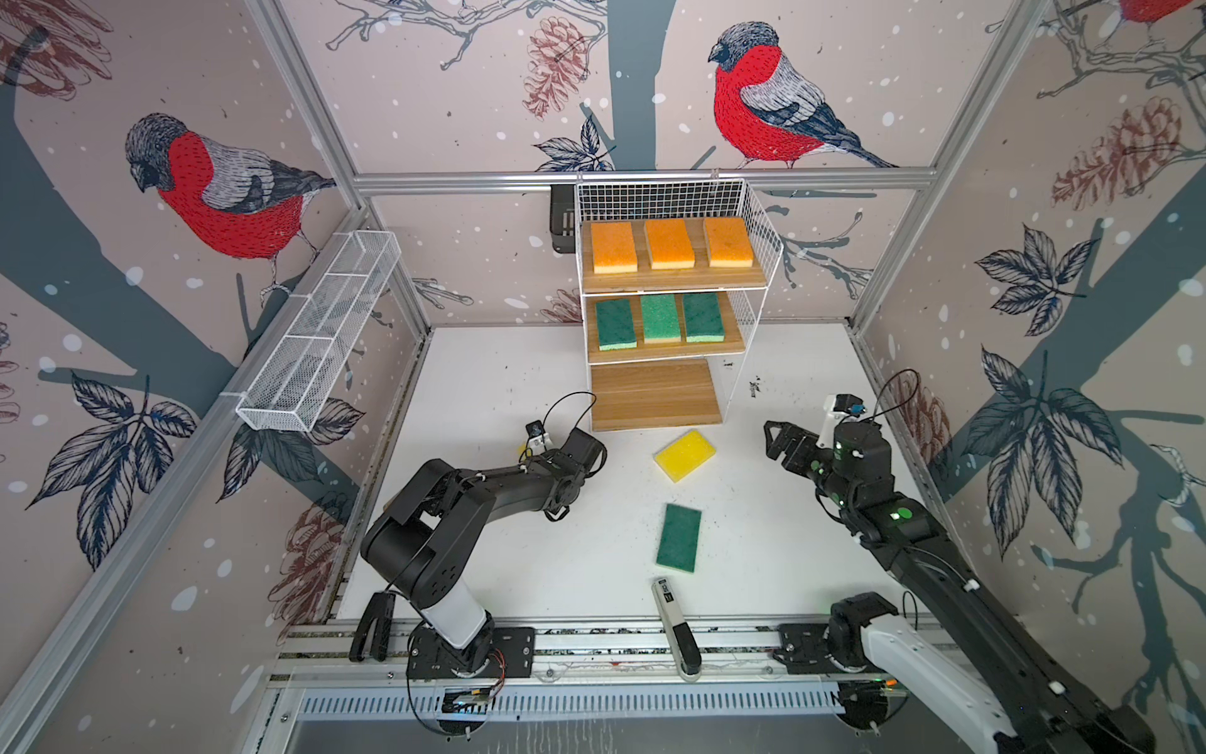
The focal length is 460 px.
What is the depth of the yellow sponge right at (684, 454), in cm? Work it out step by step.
Edges: (665, 473), (703, 435)
Physical span ≈ 12.1 cm
Apparent span = sqrt((703 - 665)^2 + (473 - 435)^2) = 54 px
Distance = focal length * physical span / apparent span = 460 * 12.1 / 54 = 103.1 cm
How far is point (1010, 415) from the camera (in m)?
0.771
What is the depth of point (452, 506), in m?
0.518
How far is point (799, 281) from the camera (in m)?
1.191
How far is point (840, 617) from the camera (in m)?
0.672
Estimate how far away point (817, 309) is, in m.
1.250
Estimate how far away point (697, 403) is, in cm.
106.7
